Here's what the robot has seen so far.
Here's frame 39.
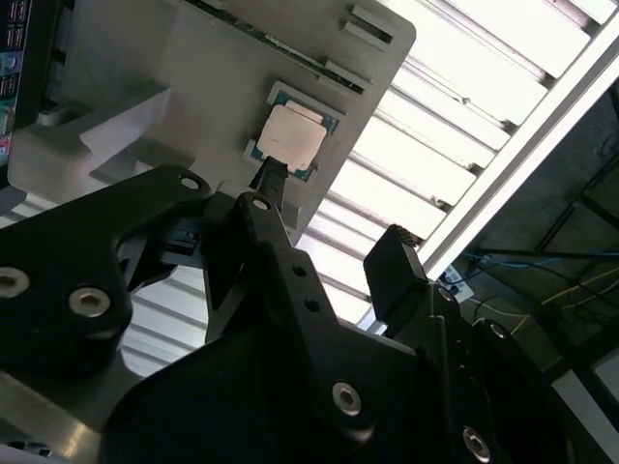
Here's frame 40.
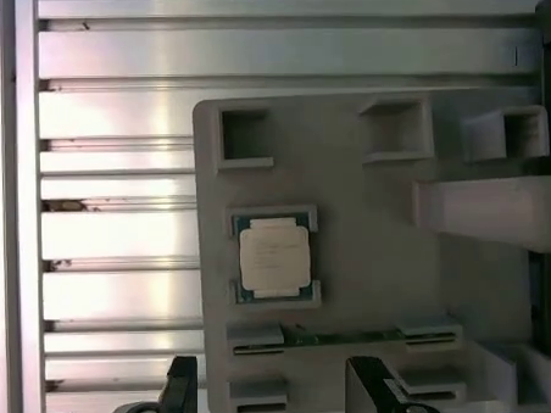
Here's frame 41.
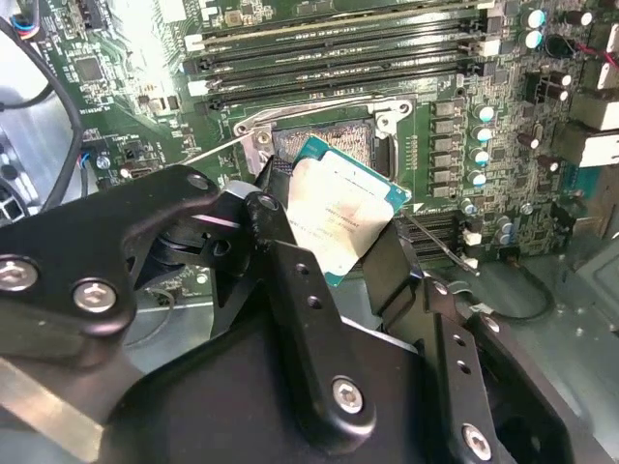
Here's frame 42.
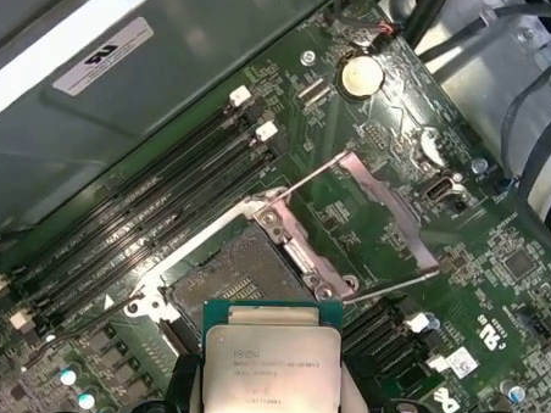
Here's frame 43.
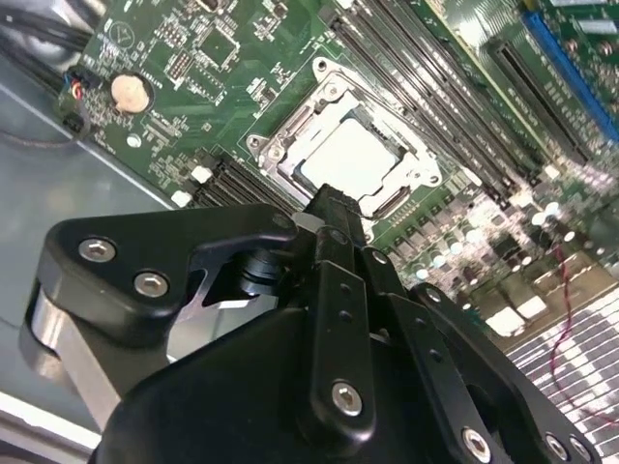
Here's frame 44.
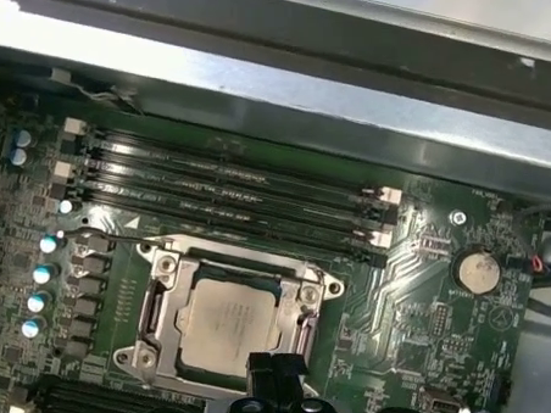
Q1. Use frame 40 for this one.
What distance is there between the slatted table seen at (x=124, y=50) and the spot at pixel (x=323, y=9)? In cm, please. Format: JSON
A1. {"estimate_cm": 13.4}

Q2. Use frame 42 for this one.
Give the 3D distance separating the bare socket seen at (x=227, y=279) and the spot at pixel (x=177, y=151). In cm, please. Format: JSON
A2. {"estimate_cm": 6.9}

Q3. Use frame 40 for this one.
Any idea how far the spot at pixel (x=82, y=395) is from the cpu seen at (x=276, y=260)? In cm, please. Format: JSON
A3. {"estimate_cm": 15.7}

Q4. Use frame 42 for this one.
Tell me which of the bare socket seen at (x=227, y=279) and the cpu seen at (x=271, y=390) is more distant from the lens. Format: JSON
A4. {"estimate": "bare socket"}

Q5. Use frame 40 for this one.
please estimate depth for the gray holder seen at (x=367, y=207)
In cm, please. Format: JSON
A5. {"estimate_cm": 31.8}

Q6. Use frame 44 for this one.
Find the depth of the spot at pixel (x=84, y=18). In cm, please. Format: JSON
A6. {"estimate_cm": 8.4}

